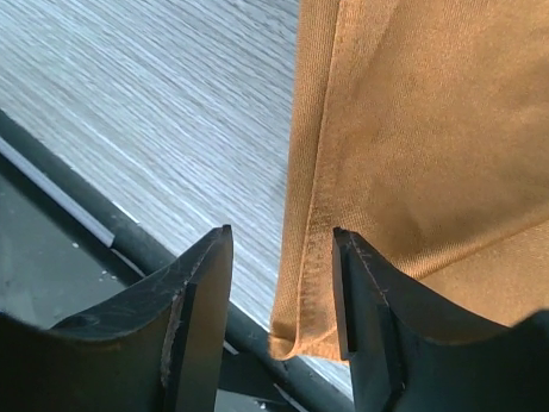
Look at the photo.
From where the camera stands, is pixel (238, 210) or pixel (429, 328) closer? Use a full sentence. Of pixel (238, 210) and pixel (429, 328), nearest the camera position is pixel (429, 328).
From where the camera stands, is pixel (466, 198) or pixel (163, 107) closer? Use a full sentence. Of pixel (466, 198) and pixel (163, 107), nearest the camera position is pixel (466, 198).
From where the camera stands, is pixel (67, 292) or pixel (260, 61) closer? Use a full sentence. Of pixel (67, 292) and pixel (260, 61), nearest the camera position is pixel (260, 61).
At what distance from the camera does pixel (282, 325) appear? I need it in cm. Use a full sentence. Along the camera's viewing axis, pixel (282, 325) is 18.0 centimetres out.
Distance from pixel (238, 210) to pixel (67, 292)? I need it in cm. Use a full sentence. The vector from pixel (67, 292) to pixel (238, 210) has a length of 14.2 centimetres.
